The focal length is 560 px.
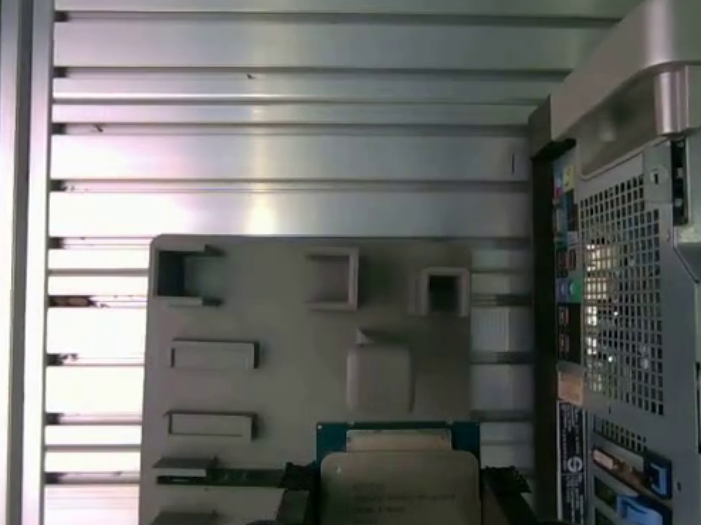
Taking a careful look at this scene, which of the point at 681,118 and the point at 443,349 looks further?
the point at 443,349

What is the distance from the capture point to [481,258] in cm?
38.7

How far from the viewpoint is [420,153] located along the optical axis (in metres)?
0.390

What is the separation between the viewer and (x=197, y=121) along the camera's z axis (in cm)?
39.3

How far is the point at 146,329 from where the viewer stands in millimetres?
378

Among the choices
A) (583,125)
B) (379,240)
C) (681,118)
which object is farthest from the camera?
(379,240)

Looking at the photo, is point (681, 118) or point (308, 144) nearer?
point (681, 118)

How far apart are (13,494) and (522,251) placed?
383 mm

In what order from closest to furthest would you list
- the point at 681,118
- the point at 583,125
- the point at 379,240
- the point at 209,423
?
the point at 681,118 < the point at 583,125 < the point at 209,423 < the point at 379,240

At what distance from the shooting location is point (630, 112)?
10.23 inches

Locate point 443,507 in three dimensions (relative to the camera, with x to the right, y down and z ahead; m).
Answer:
(0.024, 0.063, 0.142)

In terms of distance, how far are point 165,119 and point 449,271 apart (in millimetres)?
221

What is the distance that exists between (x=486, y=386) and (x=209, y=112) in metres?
0.268

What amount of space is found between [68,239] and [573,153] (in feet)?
1.108

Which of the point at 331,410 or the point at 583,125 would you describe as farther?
the point at 331,410

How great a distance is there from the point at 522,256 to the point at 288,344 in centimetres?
17.2

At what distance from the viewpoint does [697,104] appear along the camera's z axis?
0.735ft

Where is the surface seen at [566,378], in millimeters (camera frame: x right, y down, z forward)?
(137, 73, 349)

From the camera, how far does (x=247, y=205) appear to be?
0.388 meters

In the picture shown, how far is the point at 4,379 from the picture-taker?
0.381m

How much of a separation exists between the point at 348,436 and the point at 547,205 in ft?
0.890

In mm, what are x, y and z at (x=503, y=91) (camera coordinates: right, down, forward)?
(107, -120, 393)

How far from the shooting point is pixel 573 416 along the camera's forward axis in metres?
0.350
